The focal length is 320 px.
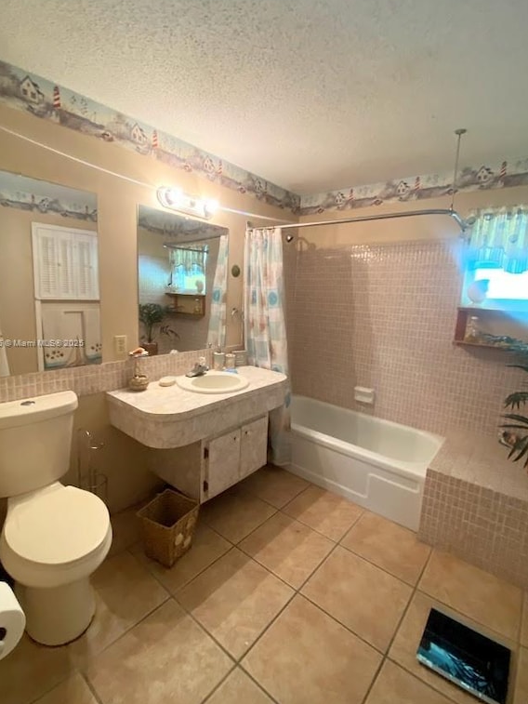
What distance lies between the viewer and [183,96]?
4.92ft

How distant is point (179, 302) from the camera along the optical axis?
2.13m

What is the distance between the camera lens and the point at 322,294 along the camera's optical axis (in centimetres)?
299

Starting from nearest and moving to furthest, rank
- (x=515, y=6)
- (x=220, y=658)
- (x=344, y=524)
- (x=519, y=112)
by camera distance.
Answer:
(x=515, y=6), (x=220, y=658), (x=519, y=112), (x=344, y=524)

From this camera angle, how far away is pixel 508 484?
1.78 m

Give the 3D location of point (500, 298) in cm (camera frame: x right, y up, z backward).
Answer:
(157, 36, -219)

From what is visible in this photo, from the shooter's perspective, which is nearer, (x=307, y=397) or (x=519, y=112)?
(x=519, y=112)

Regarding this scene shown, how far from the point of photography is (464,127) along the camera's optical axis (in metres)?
1.72

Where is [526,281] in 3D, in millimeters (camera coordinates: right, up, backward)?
(1678, 458, -2112)

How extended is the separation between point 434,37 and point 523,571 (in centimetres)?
237

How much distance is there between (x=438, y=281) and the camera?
2.39 m

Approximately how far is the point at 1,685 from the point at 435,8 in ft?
8.98

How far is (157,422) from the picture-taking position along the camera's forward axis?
1528 millimetres

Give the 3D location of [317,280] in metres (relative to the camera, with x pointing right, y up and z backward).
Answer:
(0.49, 0.67, -3.00)

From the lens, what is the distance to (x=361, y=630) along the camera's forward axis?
144 cm

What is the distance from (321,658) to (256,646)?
0.26m

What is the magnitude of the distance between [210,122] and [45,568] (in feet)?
7.06

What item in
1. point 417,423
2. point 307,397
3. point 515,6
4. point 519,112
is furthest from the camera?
point 307,397

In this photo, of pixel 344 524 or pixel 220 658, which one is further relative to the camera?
pixel 344 524

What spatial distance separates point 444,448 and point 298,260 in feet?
6.45

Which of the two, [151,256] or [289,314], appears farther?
[289,314]

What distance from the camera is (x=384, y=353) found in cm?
271

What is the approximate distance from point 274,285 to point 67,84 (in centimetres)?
160
